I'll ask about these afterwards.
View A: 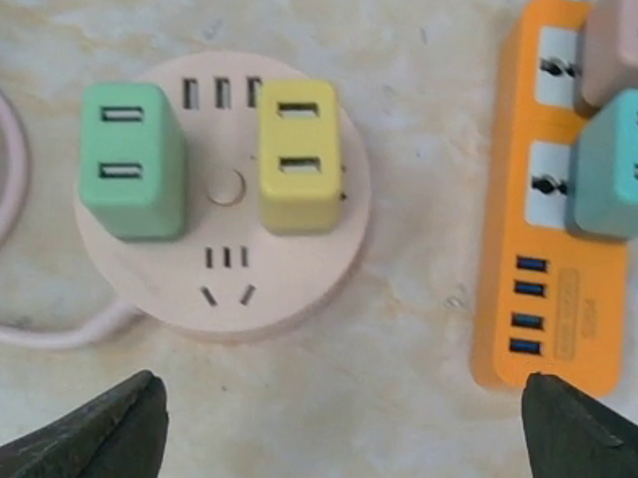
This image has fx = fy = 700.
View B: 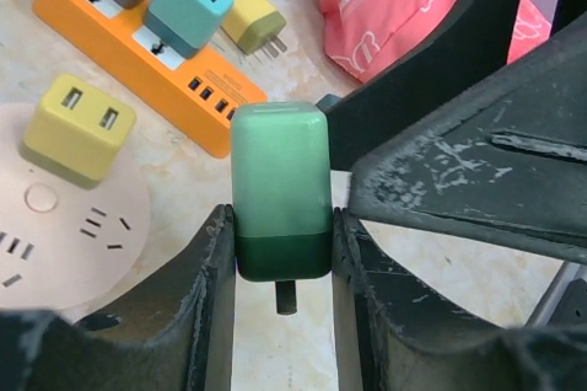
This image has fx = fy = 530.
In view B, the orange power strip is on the left.
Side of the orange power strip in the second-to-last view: right.
